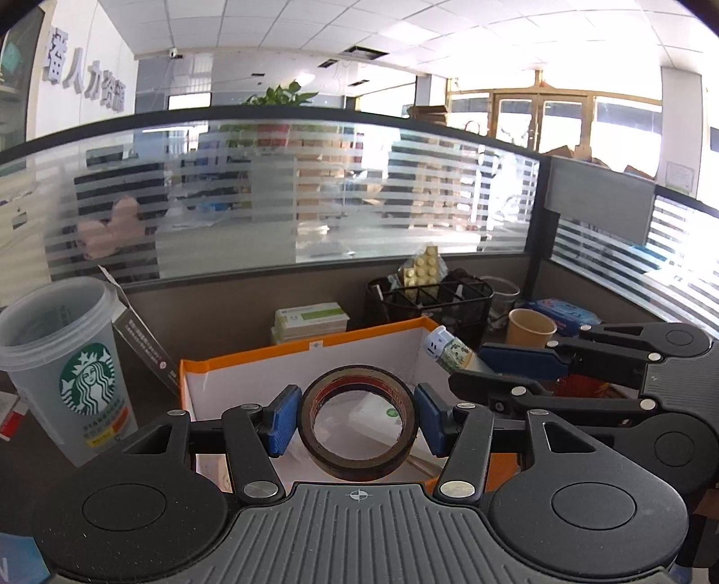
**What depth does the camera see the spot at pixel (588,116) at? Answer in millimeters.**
about 2848 mm

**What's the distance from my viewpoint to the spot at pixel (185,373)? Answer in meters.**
about 0.291 m

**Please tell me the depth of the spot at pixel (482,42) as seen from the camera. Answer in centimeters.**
about 278.4 cm

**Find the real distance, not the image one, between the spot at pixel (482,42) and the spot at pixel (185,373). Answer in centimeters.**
about 434.5 cm

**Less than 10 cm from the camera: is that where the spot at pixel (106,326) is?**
no

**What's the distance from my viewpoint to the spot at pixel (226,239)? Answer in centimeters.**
about 40.5 cm

